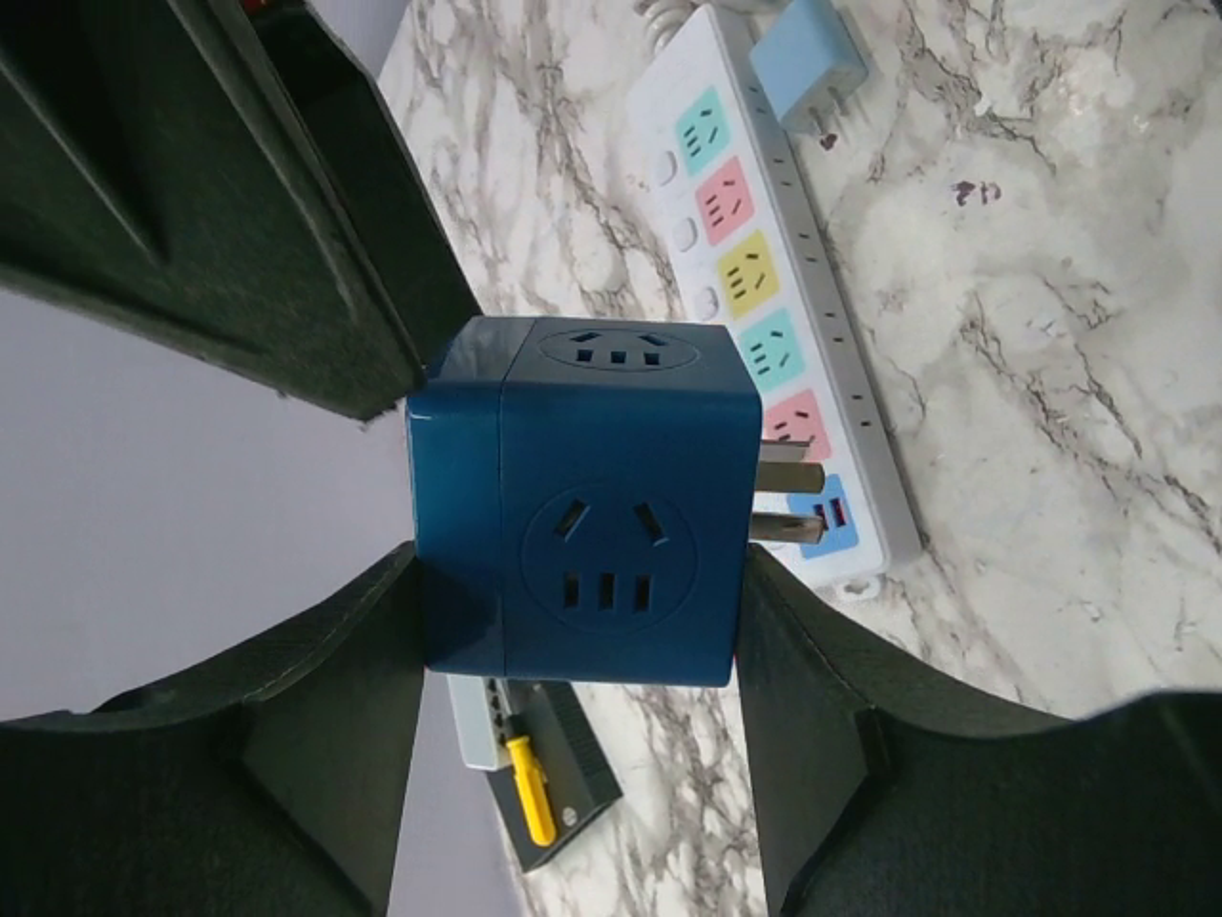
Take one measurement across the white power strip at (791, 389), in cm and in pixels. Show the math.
True span ≈ 30.9 cm
Edge pixels: (676, 37), (859, 594)
Apparent span = √((859 − 676)² + (594 − 37)²) = 586 px
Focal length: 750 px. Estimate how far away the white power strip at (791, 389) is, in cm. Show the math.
Distance = focal length × true span ÷ apparent span = 750 × 30.9 ÷ 586 = 39.5 cm
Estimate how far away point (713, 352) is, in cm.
14.5
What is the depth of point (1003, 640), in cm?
31.7
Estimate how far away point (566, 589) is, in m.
0.131
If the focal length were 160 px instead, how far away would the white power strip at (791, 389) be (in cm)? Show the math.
Distance = focal length × true span ÷ apparent span = 160 × 30.9 ÷ 586 = 8.4 cm
